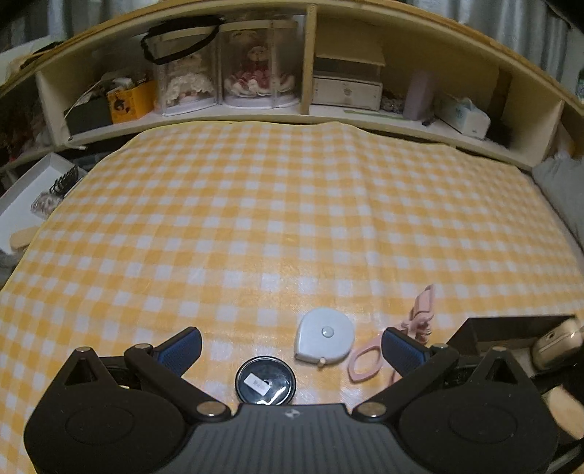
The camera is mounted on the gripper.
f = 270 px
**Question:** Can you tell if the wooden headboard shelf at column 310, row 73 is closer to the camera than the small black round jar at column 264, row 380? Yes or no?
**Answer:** no

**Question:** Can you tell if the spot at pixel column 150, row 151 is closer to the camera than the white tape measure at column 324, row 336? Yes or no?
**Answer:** no

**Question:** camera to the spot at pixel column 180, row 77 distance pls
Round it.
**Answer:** 49 cm

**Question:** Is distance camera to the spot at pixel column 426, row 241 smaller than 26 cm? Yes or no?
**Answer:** no

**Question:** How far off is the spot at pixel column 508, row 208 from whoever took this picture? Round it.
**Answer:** 41 cm

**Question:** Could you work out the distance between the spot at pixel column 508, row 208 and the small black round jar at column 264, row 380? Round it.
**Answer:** 54 cm

